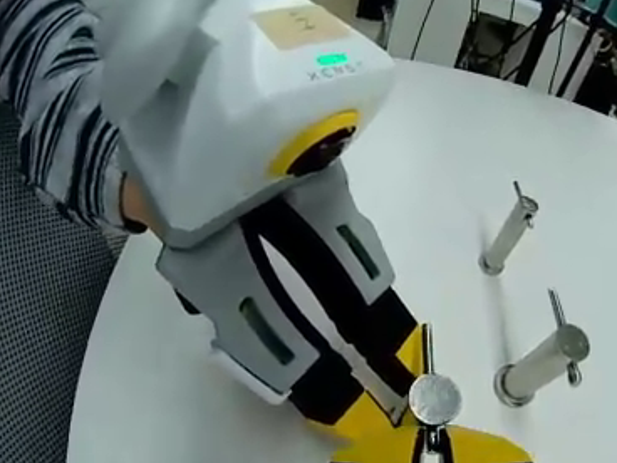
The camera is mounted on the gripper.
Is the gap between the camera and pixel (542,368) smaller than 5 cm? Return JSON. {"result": false}
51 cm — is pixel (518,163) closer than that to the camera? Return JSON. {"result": true}
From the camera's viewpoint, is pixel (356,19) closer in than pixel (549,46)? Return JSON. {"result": false}
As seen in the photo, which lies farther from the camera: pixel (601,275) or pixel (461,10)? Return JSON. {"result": "pixel (461,10)"}
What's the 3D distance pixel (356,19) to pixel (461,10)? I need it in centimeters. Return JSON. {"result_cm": 173.1}
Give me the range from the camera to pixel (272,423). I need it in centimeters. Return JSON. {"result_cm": 16.2}
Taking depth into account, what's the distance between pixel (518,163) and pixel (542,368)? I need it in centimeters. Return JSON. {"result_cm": 24.4}
